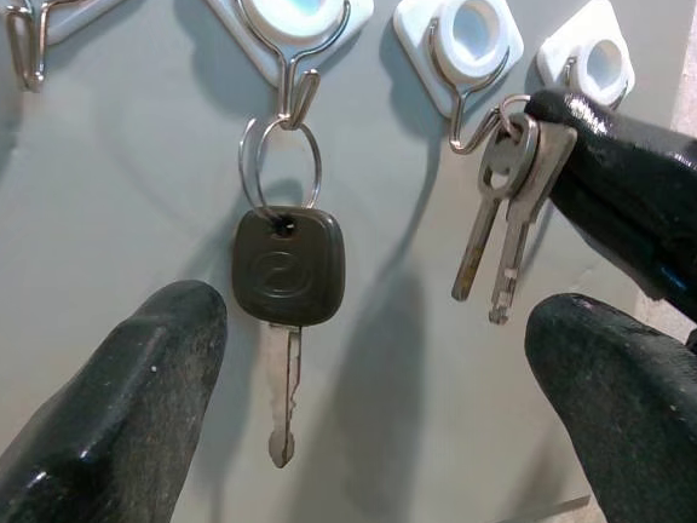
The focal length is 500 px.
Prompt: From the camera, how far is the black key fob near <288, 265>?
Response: about 5.4 inches

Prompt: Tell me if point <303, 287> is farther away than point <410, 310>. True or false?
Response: false

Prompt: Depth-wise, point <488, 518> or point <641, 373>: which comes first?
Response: point <641, 373>

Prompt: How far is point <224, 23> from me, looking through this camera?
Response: about 5.2 inches

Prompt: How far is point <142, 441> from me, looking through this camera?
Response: about 2.5 inches

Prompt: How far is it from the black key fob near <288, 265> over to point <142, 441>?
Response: about 3.1 inches

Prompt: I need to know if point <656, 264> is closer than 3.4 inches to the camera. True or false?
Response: false

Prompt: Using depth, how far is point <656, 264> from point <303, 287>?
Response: about 3.8 inches

